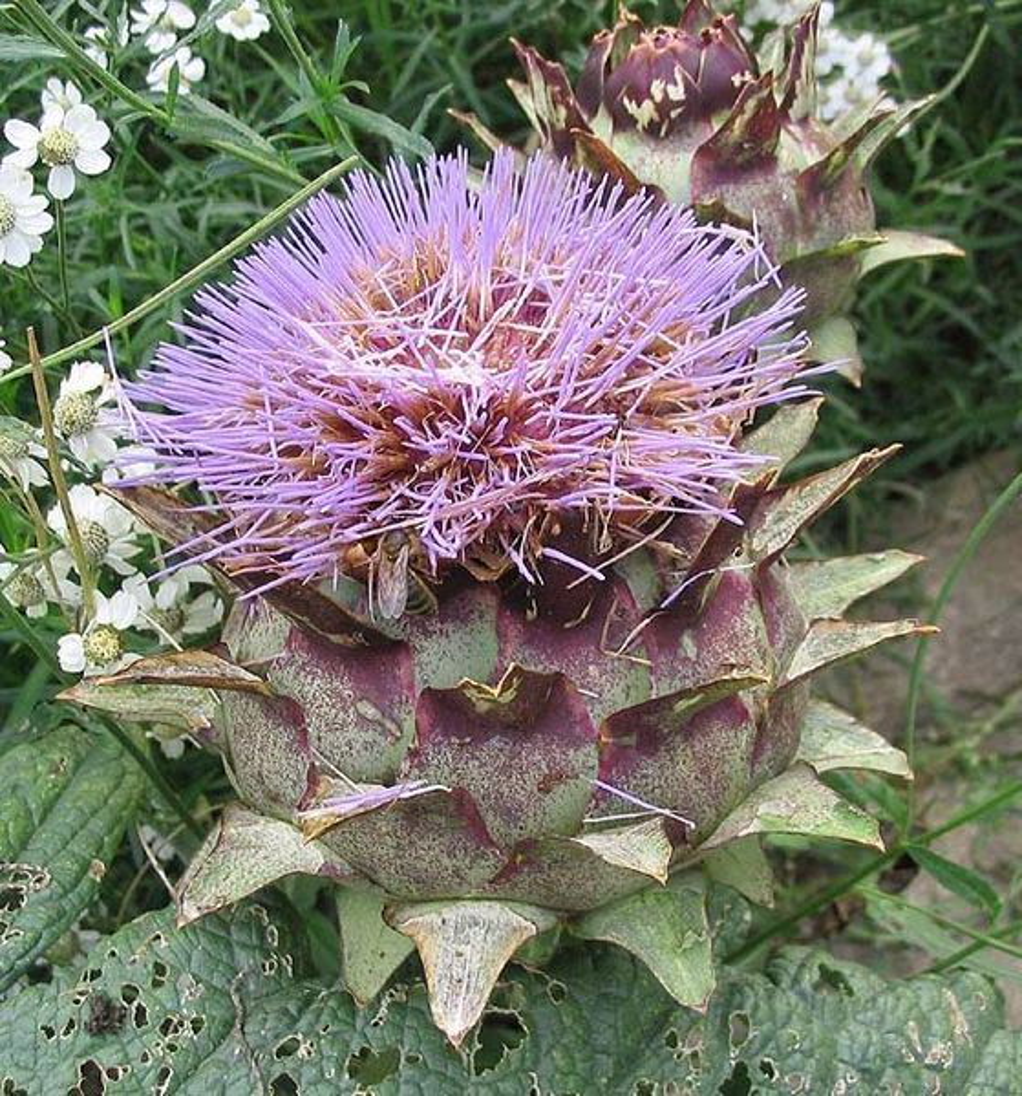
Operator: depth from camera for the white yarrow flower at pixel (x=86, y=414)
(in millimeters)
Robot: About 405mm
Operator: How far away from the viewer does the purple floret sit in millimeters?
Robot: About 364mm
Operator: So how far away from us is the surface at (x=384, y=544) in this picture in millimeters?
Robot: About 361mm
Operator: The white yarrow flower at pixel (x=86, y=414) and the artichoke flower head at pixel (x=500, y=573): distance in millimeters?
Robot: About 85mm
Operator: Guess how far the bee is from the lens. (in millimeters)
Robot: About 357mm
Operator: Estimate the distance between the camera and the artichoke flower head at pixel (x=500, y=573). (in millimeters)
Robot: About 360mm
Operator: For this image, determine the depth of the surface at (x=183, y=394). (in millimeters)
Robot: About 376mm
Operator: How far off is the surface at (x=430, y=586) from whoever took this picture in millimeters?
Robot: About 362mm
